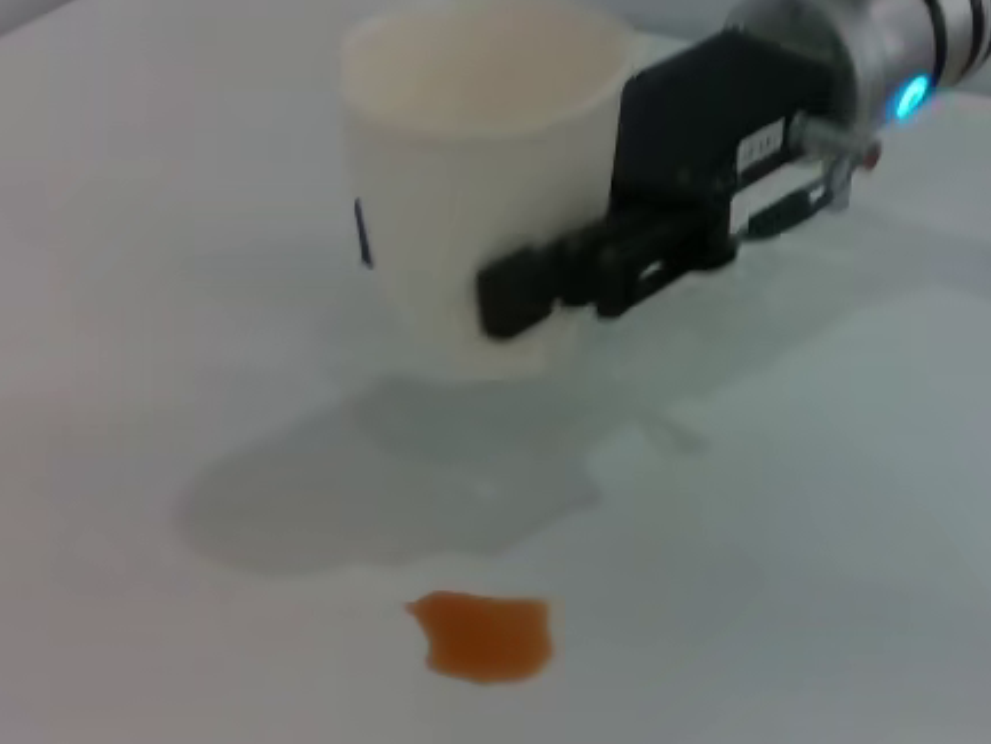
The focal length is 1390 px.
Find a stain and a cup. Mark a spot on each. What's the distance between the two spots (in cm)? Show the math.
Stain: at (488, 639), depth ≈ 37.7 cm
Cup: at (442, 165), depth ≈ 32.3 cm
Difference across the image ≈ 11.9 cm
Depth difference = 37.7 - 32.3 = 5.4 cm
Total distance = √(difference across the image² + depth difference²) = √(11.9² + 5.4²) = 13.1 cm
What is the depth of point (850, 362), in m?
0.54
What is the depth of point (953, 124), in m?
0.81
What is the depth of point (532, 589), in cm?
39.8
